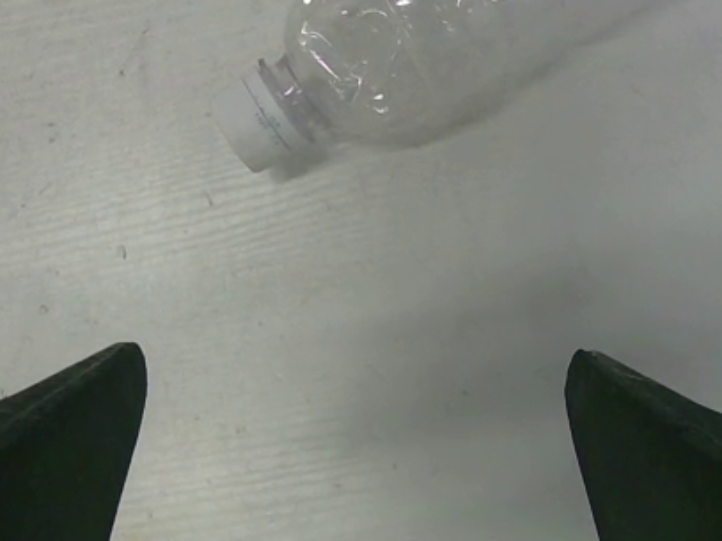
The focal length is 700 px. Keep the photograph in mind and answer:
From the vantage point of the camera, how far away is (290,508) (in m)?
0.27

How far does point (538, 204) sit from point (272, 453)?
0.448 feet

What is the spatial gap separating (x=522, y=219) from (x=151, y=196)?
139 millimetres

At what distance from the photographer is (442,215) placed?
0.26 metres

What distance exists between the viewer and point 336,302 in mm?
262

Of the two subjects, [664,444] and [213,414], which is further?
[213,414]

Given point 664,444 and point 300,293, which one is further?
point 300,293

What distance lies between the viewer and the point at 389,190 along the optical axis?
0.26 meters

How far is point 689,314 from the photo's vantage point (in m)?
0.26

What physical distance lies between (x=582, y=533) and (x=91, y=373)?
0.685ft

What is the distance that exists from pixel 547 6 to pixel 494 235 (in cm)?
8.1

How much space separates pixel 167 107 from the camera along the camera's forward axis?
26.2cm

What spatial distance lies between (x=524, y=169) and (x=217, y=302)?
125 mm

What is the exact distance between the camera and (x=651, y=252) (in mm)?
258

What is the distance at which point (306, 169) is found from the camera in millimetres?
261

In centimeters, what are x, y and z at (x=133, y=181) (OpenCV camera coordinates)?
(-8.5, -3.3, 26.3)

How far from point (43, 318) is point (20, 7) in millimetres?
117

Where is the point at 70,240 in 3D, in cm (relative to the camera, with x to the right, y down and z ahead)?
(-11.0, -1.1, 26.4)

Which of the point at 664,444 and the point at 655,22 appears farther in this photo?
the point at 655,22

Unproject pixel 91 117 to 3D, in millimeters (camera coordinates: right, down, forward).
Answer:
(-101, -57, 262)

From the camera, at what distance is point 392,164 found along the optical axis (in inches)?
10.24
